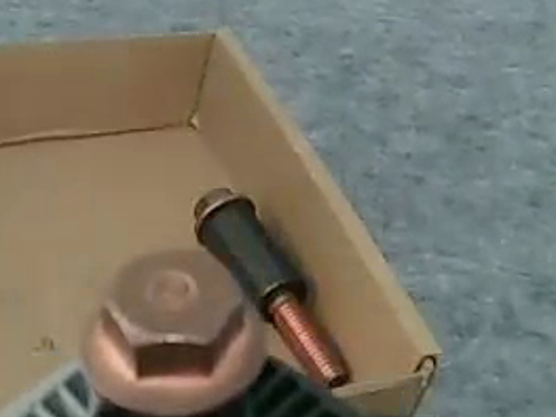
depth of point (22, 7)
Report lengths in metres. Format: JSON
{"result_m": 0.449}

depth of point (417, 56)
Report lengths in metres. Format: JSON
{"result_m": 0.454}

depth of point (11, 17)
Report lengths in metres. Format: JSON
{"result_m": 0.442}

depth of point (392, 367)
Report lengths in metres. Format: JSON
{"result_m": 0.272}

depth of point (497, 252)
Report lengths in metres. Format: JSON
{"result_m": 0.365}

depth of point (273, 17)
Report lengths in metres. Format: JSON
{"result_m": 0.467}

